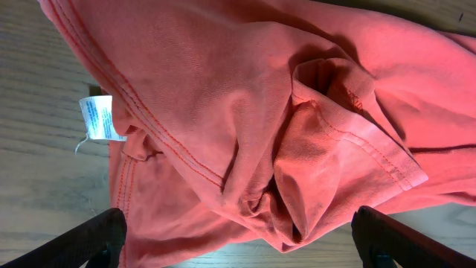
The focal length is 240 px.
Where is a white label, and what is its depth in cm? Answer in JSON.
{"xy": [100, 117], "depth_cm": 15.1}
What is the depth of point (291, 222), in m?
0.19
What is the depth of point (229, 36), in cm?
14.9
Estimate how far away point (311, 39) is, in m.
0.16
